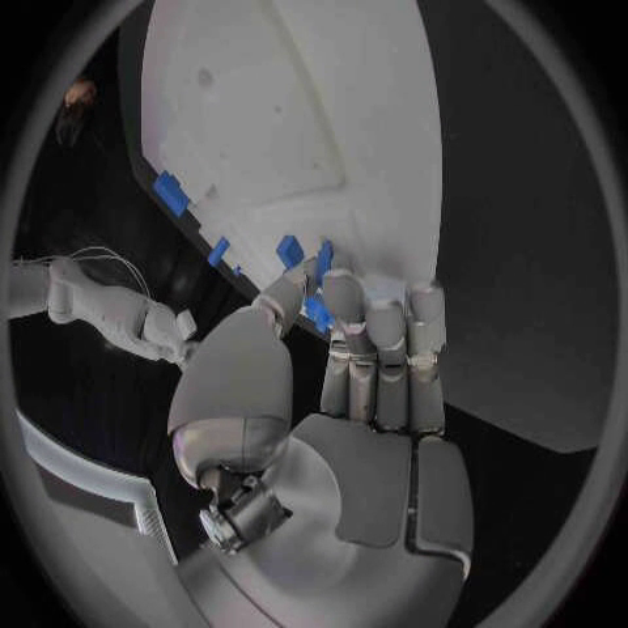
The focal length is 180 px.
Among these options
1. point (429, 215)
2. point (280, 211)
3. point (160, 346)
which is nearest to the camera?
point (429, 215)

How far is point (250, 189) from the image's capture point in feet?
0.40

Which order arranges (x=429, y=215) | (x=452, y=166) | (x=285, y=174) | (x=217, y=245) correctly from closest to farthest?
1. (x=452, y=166)
2. (x=429, y=215)
3. (x=285, y=174)
4. (x=217, y=245)

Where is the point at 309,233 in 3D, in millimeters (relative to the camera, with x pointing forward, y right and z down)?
(135, -6, -52)

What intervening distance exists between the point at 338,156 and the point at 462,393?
306mm

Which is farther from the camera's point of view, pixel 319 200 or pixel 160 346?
pixel 160 346

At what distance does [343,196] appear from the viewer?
97mm

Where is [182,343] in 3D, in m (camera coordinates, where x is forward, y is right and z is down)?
(0.308, -0.284, 0.048)

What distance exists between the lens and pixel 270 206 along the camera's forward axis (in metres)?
0.14

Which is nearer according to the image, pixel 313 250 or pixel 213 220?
pixel 313 250

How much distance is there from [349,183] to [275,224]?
87mm

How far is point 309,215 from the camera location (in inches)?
4.80

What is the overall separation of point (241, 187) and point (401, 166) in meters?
0.12

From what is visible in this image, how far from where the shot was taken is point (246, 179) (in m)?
0.12

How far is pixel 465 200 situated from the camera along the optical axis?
60 mm

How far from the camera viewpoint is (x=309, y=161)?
81 mm

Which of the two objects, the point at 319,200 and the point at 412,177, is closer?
the point at 412,177

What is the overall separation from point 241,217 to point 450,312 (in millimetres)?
225

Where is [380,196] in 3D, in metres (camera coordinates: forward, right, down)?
(0.085, 0.035, -0.052)

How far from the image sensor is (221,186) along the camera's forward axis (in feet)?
0.49

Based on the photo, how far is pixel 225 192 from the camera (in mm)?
156

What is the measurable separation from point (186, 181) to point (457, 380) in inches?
16.67

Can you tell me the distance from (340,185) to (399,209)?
0.04 metres
